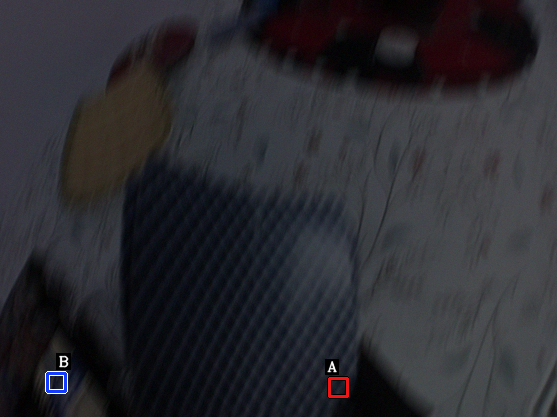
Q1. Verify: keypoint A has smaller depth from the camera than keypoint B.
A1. yes

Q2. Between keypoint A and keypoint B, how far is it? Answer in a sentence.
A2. The straight-line distance between keypoint B and keypoint A is 28.0 centimeters.

